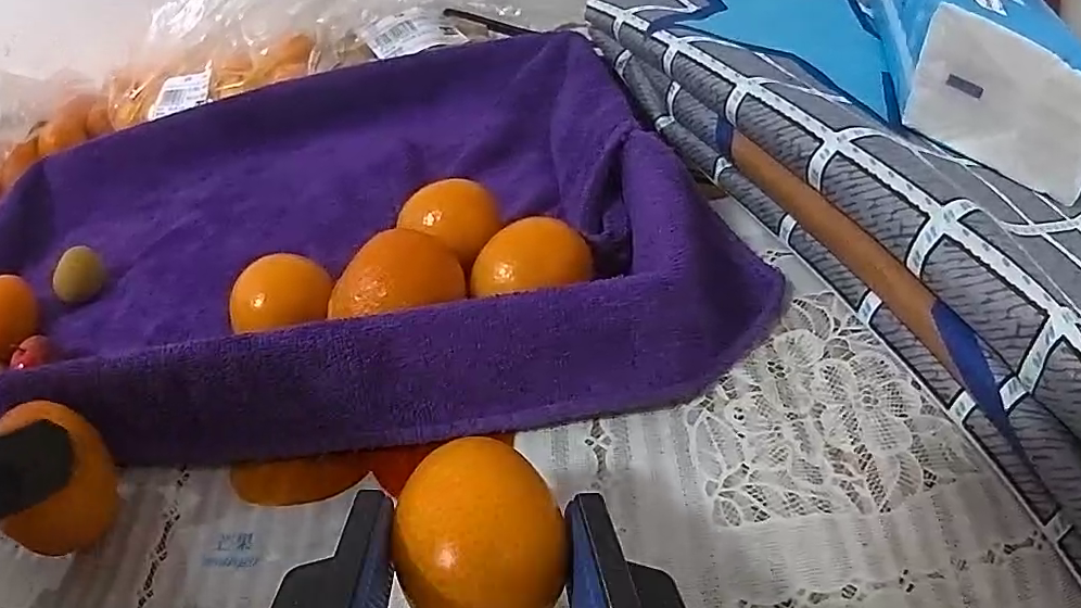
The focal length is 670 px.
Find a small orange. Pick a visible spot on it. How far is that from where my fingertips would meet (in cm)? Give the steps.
Where the fingertips would meet: at (484, 526), depth ≈ 12.9 cm
Small orange: at (397, 271), depth ≈ 17.8 cm
Ahead = object depth − fingertip depth = 17.8 − 12.9 = 4.9 cm
Right of the fingertips ≈ -2.3 cm
Down from the fingertips ≈ -5.5 cm
Straight-line distance = √(ahead² + right² + down²) = √(4.9² + (-2.3)² + (-5.5)²) = 7.7 cm
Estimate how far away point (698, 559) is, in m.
0.14
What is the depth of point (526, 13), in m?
0.34
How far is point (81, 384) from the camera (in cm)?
17.2
